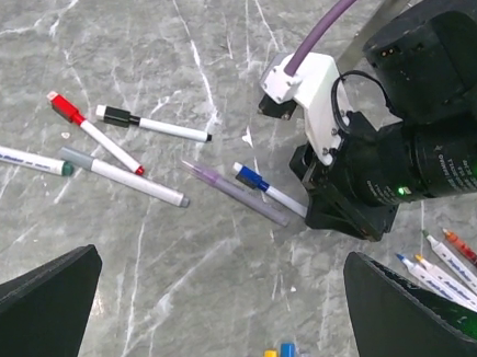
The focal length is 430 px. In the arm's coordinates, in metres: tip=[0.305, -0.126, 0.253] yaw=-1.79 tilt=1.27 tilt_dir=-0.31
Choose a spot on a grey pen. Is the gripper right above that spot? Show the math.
Grey pen: at (208, 175)
Going straight down, the gripper lands at: (152, 327)
Error right in the picture: about 0.040 m
Error up in the picture: about 0.141 m
Picture right, in the arm's axes = (cos(yaw), sin(yaw)) = (cos(-1.79), sin(-1.79)) = (-0.217, -0.976)
Picture up, in the arm's axes = (-sin(yaw), cos(yaw)) = (0.976, -0.217)
Move = error right * picture right + error up * picture up = 0.040 * (-0.217, -0.976) + 0.141 * (0.976, -0.217) = (0.129, -0.070) m
New position = tip + move = (0.305, -0.126) + (0.129, -0.070) = (0.434, -0.196) m
Distance to move = sqrt(0.129^2 + (-0.070)^2) = 0.147 m
Lined up (within 0.02 m)? 0.147 >= 0.02, so no
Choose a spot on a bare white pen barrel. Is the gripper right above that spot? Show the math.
Bare white pen barrel: at (71, 156)
Going straight down, the gripper lands at: (152, 327)
Error right in the picture: about -0.085 m
Error up in the picture: about 0.144 m
Picture right, in the arm's axes = (cos(yaw), sin(yaw)) = (cos(-1.79), sin(-1.79)) = (-0.217, -0.976)
Picture up, in the arm's axes = (-sin(yaw), cos(yaw)) = (0.976, -0.217)
Move = error right * picture right + error up * picture up = -0.085 * (-0.217, -0.976) + 0.144 * (0.976, -0.217) = (0.159, 0.052) m
New position = tip + move = (0.305, -0.126) + (0.159, 0.052) = (0.464, -0.074) m
Distance to move = sqrt(0.159^2 + 0.052^2) = 0.167 m
Lined up (within 0.02 m)? 0.167 >= 0.02, so no
